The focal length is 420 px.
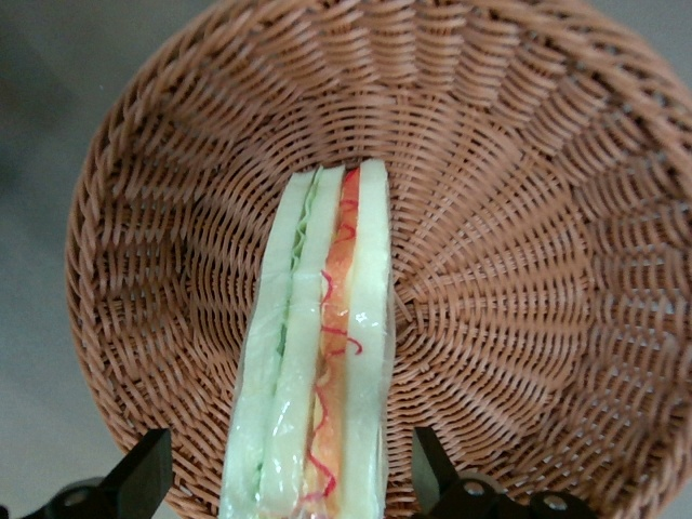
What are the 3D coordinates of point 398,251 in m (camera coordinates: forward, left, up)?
(0.213, -0.025, 0.007)

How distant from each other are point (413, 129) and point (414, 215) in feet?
0.14

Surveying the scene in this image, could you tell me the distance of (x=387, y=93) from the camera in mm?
200

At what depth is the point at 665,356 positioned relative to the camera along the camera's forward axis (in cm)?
18.2

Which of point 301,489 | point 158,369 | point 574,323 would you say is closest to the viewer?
point 301,489

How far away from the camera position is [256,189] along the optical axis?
220mm

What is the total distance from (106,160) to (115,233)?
0.04 m

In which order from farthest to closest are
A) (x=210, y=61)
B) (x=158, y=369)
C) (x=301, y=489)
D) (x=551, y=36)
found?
1. (x=158, y=369)
2. (x=210, y=61)
3. (x=551, y=36)
4. (x=301, y=489)

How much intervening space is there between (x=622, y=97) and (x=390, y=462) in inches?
8.30

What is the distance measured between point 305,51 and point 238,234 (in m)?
0.10

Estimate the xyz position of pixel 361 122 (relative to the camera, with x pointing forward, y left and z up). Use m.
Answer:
(0.204, -0.006, 0.069)

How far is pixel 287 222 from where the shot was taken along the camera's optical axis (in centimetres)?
18.0

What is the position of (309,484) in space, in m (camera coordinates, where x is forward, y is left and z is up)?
(0.127, 0.012, -0.067)

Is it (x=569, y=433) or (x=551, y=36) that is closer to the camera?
(x=551, y=36)

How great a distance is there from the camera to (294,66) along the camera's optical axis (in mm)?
187

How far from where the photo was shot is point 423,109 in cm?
19.9

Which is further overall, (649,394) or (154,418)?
(154,418)

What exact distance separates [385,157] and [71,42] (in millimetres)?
184

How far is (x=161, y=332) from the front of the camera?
9.08 inches

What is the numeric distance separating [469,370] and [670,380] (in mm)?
86

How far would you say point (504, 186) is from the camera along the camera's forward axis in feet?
0.66

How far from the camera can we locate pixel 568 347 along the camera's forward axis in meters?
0.21
